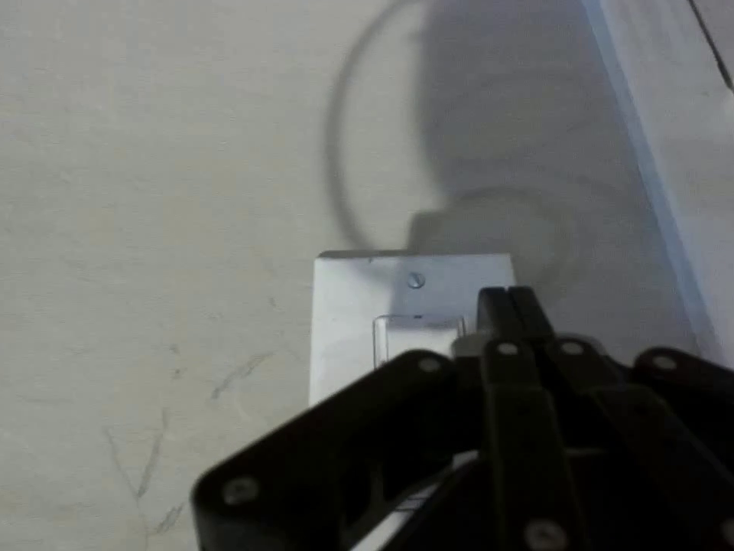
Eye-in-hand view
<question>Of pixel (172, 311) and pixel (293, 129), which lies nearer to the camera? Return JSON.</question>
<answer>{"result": "pixel (172, 311)"}</answer>
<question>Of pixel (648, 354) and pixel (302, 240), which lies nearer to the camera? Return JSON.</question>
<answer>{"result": "pixel (648, 354)"}</answer>
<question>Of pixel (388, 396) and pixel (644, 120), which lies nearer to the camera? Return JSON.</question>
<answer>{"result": "pixel (388, 396)"}</answer>
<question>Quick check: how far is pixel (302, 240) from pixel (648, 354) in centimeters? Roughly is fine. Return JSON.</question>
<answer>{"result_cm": 15}</answer>
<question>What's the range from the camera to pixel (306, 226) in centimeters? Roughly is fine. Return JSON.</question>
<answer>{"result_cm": 24}</answer>
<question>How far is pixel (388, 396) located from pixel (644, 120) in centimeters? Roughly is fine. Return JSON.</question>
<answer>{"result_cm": 22}</answer>
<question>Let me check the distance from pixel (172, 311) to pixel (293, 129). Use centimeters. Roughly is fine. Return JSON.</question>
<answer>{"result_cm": 10}</answer>
